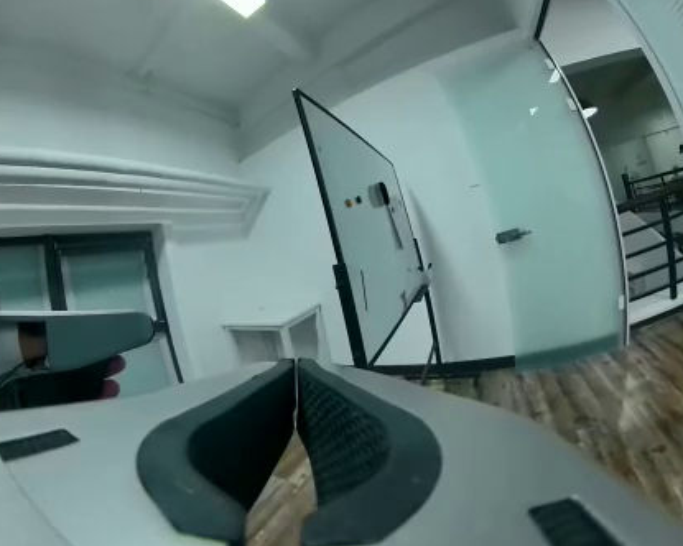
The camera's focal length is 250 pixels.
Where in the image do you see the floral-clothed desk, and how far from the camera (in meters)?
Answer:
floral-clothed desk not visible
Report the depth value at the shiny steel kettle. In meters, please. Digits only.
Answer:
not in frame
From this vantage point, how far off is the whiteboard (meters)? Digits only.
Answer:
0.89
